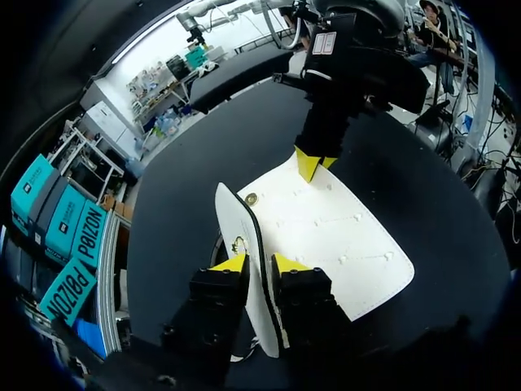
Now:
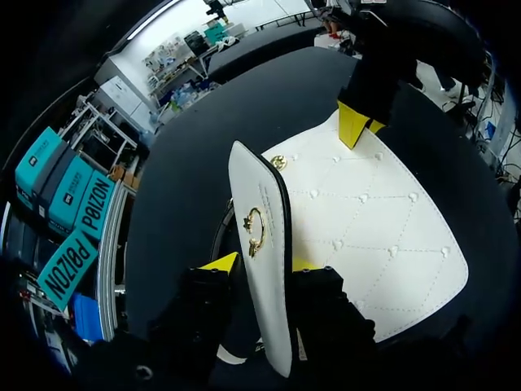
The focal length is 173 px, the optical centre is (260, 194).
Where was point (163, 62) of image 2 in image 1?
[146, 87]
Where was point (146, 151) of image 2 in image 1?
[133, 178]
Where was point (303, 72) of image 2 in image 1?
[276, 103]
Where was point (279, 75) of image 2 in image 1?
[255, 107]
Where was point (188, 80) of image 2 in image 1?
[171, 105]
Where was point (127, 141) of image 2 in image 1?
[114, 168]
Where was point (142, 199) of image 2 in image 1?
[138, 231]
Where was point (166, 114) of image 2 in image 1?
[150, 140]
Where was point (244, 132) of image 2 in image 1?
[225, 166]
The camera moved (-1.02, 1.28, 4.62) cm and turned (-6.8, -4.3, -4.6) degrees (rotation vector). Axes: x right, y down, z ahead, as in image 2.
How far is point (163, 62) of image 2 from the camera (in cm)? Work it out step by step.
In image 1: (146, 87)
Lens distortion: too large to triangulate
Estimated depth ≈ 278.9 cm
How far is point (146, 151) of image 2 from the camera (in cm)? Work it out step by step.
In image 1: (133, 178)
Lens distortion: too large to triangulate
Estimated depth ≈ 292.7 cm
